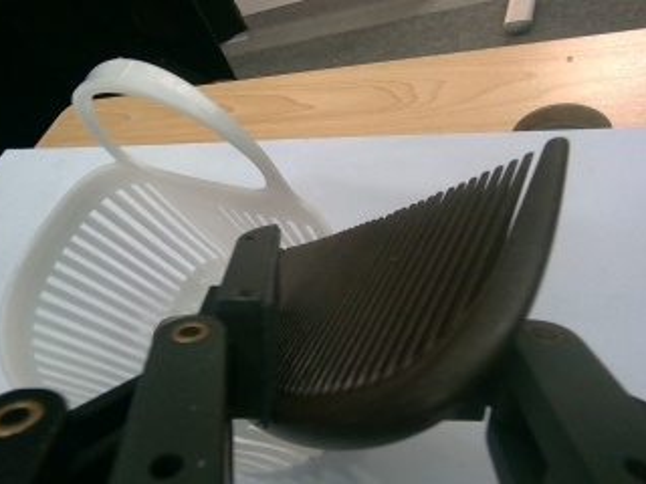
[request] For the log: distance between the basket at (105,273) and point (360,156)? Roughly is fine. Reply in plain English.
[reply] It's about 6 inches.
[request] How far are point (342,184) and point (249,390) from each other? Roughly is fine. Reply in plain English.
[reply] Estimated: 8 inches.
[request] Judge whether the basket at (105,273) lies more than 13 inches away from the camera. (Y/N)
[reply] N
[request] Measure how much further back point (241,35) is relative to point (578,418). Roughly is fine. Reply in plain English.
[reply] Just about 67 inches.
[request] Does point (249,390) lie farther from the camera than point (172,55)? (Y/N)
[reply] N
